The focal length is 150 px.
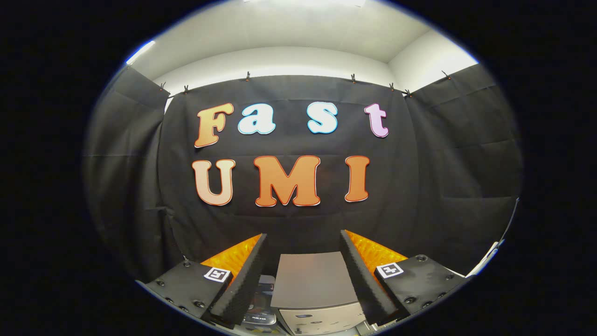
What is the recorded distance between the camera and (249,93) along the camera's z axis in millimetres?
889

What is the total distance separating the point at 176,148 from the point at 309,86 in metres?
1.073

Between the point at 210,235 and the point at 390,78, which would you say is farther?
the point at 390,78

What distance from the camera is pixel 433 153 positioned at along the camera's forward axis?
31.95 inches

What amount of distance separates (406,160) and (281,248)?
1124mm

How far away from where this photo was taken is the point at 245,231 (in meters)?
0.863

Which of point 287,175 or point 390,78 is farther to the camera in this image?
point 390,78

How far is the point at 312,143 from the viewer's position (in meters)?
0.878

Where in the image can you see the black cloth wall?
[443,186]

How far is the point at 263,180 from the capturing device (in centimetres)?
84.6

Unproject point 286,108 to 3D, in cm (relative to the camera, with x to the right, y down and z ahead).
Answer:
(-10.8, -48.8, 89.6)

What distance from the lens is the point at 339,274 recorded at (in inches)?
15.14

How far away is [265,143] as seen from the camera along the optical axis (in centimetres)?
86.0

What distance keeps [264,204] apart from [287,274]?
0.519m

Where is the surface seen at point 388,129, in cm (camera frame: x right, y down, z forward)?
(62.1, -36.7, 94.2)

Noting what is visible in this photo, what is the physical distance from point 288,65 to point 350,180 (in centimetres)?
118.8

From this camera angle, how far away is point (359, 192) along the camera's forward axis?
89.4 centimetres
